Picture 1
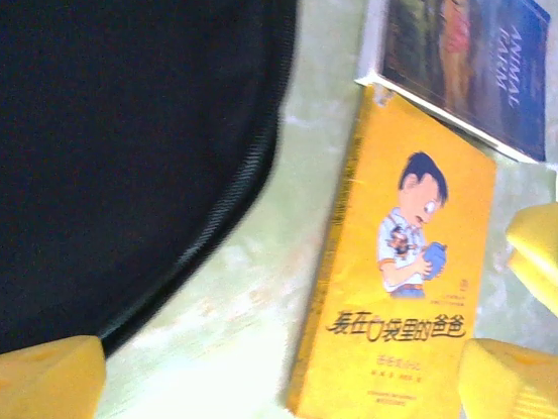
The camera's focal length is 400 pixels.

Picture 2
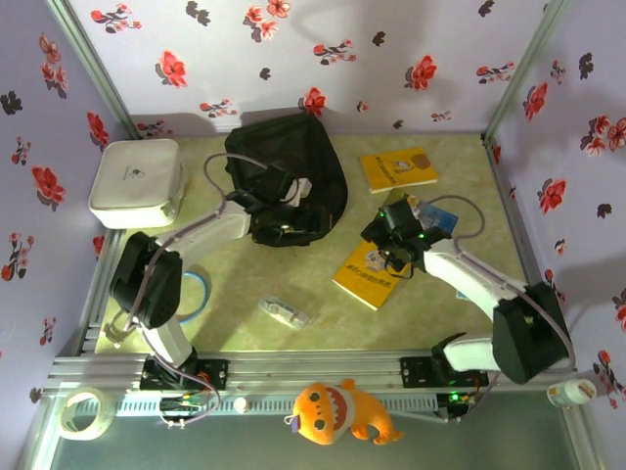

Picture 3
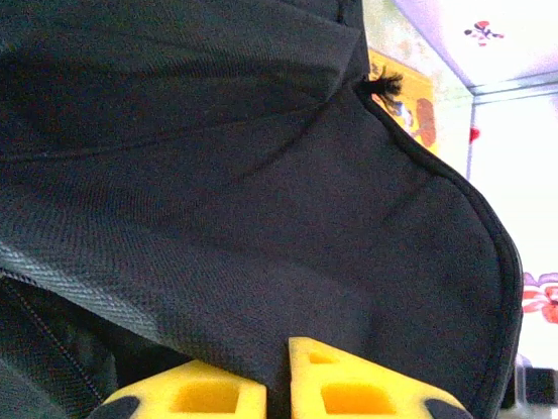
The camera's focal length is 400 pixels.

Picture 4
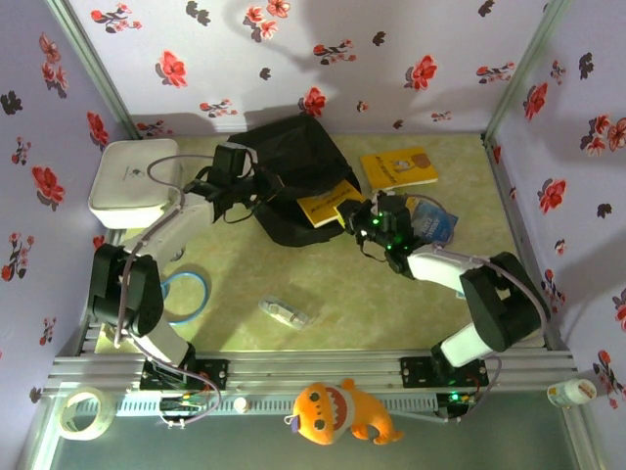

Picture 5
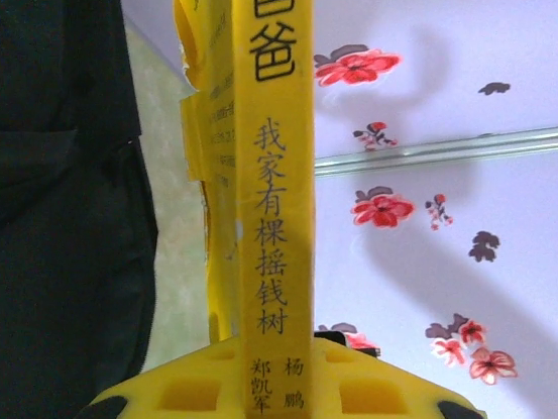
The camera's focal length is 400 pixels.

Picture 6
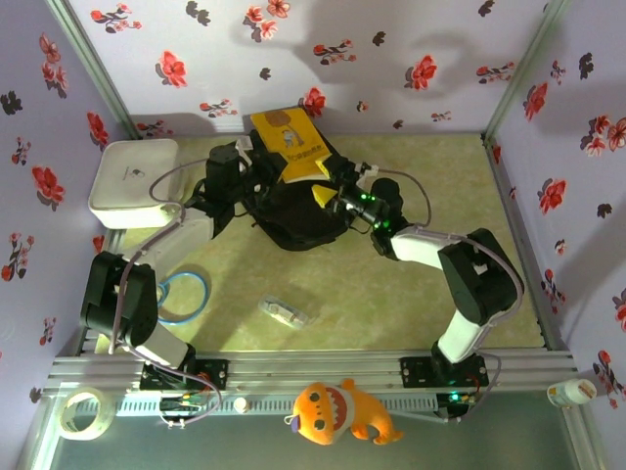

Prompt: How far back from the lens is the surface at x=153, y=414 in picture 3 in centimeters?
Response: 6.0

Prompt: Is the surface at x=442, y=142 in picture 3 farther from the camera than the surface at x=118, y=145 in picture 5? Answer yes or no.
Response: yes

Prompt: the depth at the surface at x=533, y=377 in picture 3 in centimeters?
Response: 25.8

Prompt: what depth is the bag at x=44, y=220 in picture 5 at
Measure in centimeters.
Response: 25.9

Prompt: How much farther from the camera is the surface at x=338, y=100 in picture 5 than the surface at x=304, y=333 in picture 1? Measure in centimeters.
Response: 38.8

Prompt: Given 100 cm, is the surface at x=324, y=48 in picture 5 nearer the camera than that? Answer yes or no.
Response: yes

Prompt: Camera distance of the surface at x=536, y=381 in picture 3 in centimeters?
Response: 25.7

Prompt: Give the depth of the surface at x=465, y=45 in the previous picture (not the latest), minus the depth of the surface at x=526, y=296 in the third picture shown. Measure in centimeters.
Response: -15.2

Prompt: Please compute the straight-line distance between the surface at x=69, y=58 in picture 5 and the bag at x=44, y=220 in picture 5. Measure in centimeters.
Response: 10.5

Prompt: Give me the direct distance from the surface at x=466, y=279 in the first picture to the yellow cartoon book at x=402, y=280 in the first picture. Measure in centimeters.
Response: 7.0

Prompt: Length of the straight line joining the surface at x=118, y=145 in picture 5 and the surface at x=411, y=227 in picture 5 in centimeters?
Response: 59.6

